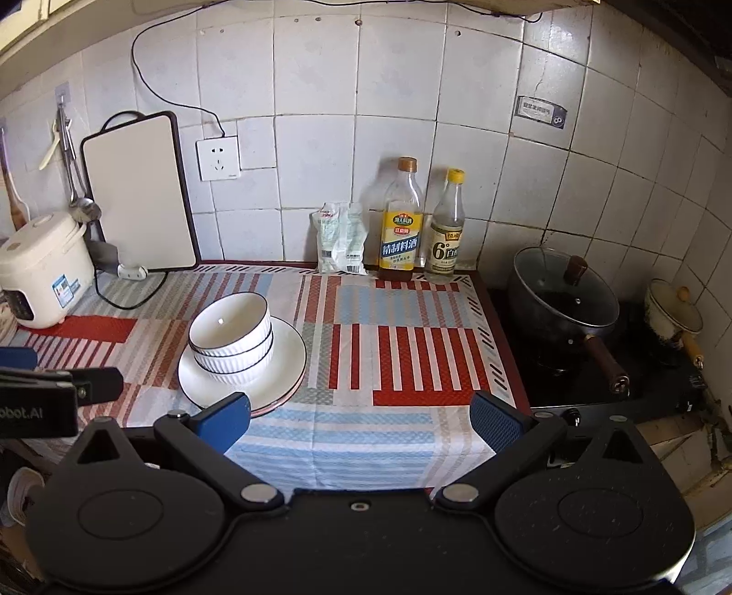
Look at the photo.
**How far back from the lens is the spot at (299, 262)?
[A] 1.60 m
[B] 0.76 m**
B

**I'm trying to tell which is farther from the camera, the spot at (199, 306) or the spot at (487, 267).
[A] the spot at (487, 267)
[B] the spot at (199, 306)**
A

**Distance, the spot at (199, 306) to the spot at (299, 262)?
[A] 0.25 m
[B] 0.52 m**
A

**Which has the larger depth value, the spot at (319, 457) or the spot at (562, 275)?
[A] the spot at (319, 457)
[B] the spot at (562, 275)**
B

**How much distance separates the camera from the spot at (602, 90)?
[A] 0.15 m
[B] 0.26 m
[C] 0.45 m**
C

**Estimate the camera's range to the spot at (311, 61).
[A] 0.07 m
[B] 0.25 m
[C] 0.47 m
[D] 0.14 m**
C

**Distance, the spot at (311, 61) to the spot at (602, 90)?
[A] 0.59 m
[B] 0.85 m**
A

